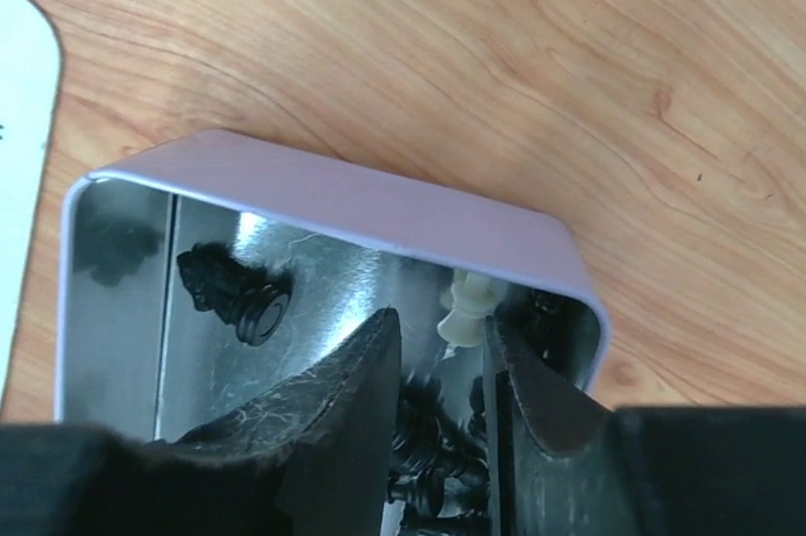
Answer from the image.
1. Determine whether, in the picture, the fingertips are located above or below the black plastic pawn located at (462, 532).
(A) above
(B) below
A
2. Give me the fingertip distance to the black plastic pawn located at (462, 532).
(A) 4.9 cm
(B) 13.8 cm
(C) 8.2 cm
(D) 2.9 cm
C
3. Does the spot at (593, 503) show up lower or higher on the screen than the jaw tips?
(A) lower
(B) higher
A
